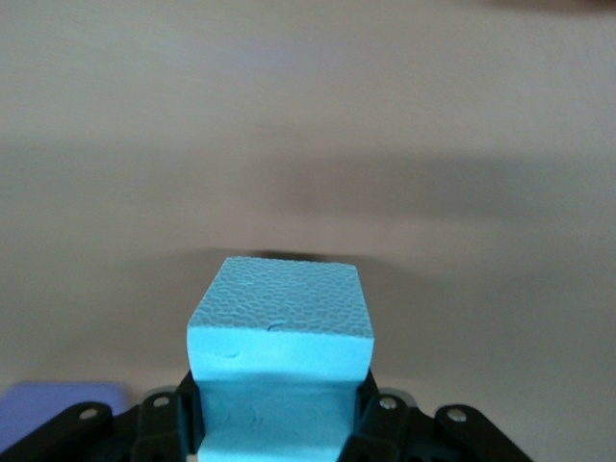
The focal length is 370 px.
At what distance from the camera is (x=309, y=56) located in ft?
0.56

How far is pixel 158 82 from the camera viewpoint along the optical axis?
0.571 ft

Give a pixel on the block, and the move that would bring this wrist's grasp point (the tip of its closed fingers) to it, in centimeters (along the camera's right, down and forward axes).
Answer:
[279, 346], offset (0.1, -2.5, -5.0)

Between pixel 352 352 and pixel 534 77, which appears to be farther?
pixel 534 77

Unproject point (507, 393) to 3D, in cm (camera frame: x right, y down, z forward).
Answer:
(12.1, 9.8, 22.6)

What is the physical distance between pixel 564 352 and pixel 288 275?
17.8 centimetres

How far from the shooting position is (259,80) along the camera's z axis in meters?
0.17

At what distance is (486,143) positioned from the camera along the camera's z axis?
0.18 metres

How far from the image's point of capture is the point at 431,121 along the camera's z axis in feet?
0.59

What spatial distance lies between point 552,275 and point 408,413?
142 mm

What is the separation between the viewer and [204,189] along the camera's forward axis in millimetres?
189

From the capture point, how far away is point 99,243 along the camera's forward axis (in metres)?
0.20

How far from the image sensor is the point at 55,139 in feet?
0.60

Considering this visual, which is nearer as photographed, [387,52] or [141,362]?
[387,52]

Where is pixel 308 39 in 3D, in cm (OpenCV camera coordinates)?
(-0.1, -8.8, 16.8)

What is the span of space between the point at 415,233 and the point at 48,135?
7.51 inches

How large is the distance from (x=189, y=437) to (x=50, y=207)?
14.4 cm

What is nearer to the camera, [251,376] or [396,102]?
[251,376]
